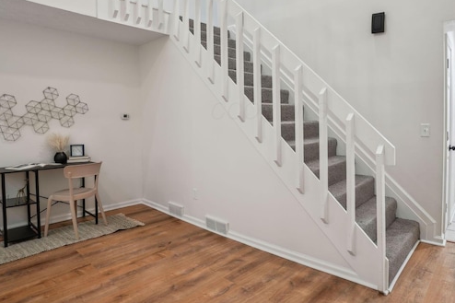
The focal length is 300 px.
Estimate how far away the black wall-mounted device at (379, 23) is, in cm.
310.2
